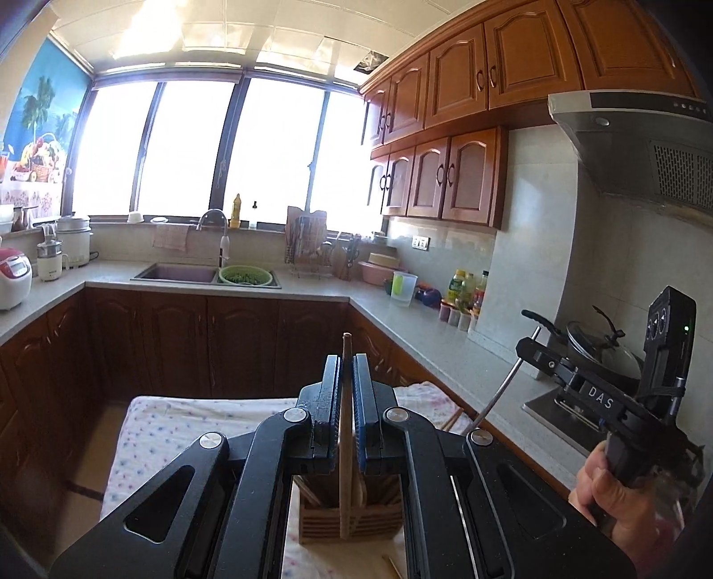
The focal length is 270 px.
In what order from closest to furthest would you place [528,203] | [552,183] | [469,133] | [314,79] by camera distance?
[552,183] → [528,203] → [469,133] → [314,79]

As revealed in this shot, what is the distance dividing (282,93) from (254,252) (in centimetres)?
125.4

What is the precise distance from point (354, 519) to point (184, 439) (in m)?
0.35

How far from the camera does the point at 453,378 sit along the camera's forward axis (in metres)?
0.71

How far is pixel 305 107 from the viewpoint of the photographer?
173.7 centimetres

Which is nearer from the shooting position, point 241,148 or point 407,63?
point 407,63

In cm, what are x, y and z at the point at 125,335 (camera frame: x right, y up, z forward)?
(-109.8, -21.7, 105.8)

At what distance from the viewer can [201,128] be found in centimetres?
153.1

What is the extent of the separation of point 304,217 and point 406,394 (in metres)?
1.24

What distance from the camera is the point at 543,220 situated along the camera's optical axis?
28.62 inches

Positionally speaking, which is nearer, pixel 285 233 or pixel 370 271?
pixel 285 233

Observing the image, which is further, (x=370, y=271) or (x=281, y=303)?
(x=370, y=271)

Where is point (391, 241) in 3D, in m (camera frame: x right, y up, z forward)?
(0.385, 0.406, 2.151)

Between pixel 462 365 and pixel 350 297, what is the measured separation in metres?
0.74

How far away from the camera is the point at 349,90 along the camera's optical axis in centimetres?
174.8

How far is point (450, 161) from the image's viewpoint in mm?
1098

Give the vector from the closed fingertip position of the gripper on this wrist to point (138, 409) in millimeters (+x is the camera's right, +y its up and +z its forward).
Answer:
(-437, -214, 298)

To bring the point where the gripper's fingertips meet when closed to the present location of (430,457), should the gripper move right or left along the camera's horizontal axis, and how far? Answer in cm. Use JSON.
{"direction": "right", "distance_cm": 2.1}

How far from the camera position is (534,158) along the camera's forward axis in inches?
28.61

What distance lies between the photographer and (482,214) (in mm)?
937

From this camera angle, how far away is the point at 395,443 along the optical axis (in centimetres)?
6.6

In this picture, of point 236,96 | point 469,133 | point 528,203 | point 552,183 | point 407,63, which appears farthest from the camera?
point 236,96

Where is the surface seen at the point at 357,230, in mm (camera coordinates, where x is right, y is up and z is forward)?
(108, 479, 2090)

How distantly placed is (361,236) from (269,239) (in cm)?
66.7

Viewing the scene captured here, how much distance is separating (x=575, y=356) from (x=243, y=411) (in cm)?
83.5

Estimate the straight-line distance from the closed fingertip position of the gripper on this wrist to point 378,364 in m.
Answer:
1.01

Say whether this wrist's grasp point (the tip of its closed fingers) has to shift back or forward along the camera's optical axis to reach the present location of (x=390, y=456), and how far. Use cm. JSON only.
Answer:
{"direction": "back", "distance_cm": 7.0}
